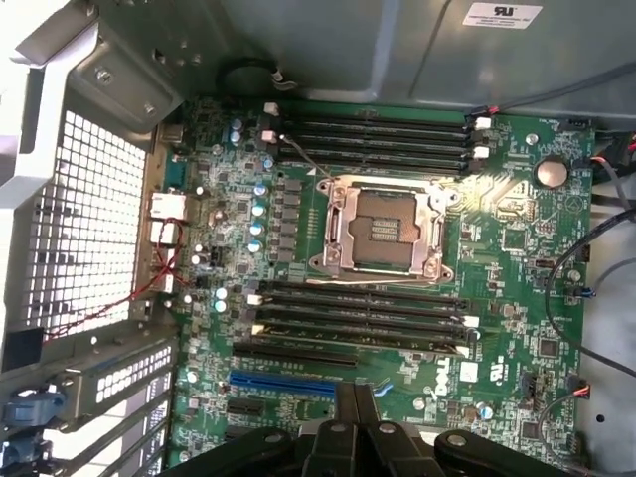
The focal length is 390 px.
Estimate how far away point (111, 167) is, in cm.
22.5
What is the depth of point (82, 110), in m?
0.196
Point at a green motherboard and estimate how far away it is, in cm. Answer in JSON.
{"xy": [440, 375], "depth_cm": 27.6}
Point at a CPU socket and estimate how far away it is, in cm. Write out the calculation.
Location: (385, 221)
Edge pixels: (326, 226), (443, 235)
Apparent span = √((443 − 326)² + (235 − 226)²) = 117 px
Physical span ≈ 8.3 cm
Distance from the camera = focal length × physical span / apparent span = 390 × 8.3 / 117 = 27.7 cm
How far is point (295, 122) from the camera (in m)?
0.288
